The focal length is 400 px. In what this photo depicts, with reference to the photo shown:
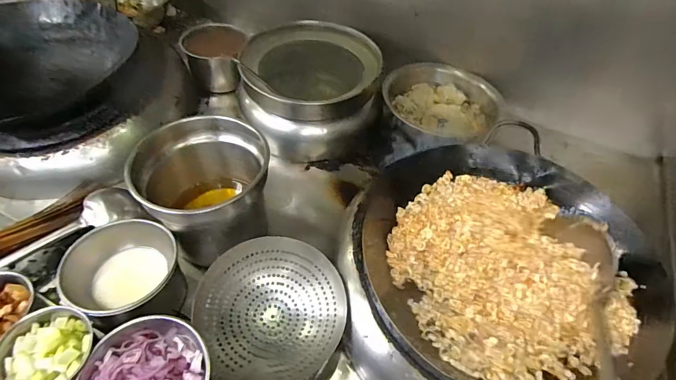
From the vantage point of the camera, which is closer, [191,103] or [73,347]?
[73,347]

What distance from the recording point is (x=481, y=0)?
3.284 feet

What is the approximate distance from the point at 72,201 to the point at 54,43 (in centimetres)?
42.6

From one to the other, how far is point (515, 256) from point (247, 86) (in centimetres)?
68.0

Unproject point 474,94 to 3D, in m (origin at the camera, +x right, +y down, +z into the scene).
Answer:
(0.352, -0.246, 1.033)

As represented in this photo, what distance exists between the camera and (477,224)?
672 millimetres

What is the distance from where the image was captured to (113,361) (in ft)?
1.859

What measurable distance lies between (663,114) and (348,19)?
2.887 feet

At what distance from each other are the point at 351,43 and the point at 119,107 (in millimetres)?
551

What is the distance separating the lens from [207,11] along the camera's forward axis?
1.301 m

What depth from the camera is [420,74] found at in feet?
3.634

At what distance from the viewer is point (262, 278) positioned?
2.341 ft

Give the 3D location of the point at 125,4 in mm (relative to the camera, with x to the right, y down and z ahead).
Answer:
(-690, -604, 1298)

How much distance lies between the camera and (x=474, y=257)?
0.629 m

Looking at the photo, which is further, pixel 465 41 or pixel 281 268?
pixel 465 41

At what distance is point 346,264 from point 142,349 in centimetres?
33.5

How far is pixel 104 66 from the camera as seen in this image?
99.7 cm

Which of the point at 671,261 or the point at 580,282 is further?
the point at 671,261

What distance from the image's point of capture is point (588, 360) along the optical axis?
53.5 cm

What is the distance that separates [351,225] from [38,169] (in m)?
0.656

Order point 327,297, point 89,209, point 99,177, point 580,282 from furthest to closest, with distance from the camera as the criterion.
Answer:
point 99,177 → point 89,209 → point 327,297 → point 580,282

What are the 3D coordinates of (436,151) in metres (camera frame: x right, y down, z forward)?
(0.184, -0.071, 0.745)

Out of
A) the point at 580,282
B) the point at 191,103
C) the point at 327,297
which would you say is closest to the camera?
the point at 580,282
